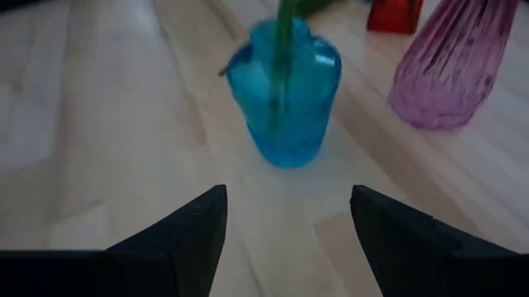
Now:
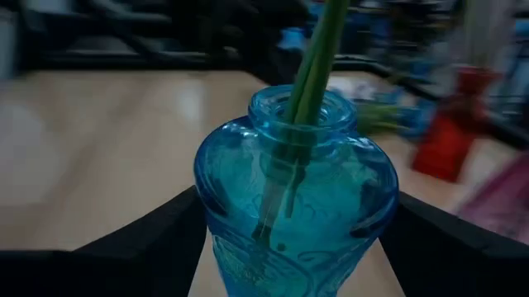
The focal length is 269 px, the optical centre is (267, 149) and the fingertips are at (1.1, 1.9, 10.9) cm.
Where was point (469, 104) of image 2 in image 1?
out of view
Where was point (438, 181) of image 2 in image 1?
[396, 35]
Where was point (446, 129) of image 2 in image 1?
out of view
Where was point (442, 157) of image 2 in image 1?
[396, 10]
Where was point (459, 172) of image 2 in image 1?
[416, 23]
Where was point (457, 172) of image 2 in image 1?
[413, 24]
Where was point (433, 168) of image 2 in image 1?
[388, 25]
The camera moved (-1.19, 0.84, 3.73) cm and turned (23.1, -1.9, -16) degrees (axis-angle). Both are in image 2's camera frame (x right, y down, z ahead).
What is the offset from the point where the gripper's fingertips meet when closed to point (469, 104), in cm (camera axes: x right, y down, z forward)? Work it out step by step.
Match in image 1: out of view, so can't triangulate
Estimated depth ≈ 25.2 cm
Right of the camera ≈ 19.1 cm
Down from the camera ≈ -4.3 cm
From the fingertips = (right, down, depth) - fingertips = (19.1, -4.3, 25.2) - (1.1, 1.9, 10.9) = (18.0, -6.2, 14.3) cm
Between the fingers? no
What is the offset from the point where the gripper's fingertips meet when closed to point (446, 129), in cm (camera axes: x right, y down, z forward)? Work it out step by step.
Match in image 1: out of view, so can't triangulate
Estimated depth ≈ 26.9 cm
Right of the camera ≈ 18.1 cm
Down from the camera ≈ -2.0 cm
From the fingertips = (right, down, depth) - fingertips = (18.1, -2.0, 26.9) - (1.1, 1.9, 10.9) = (17.0, -3.9, 16.0) cm
Between the fingers? no
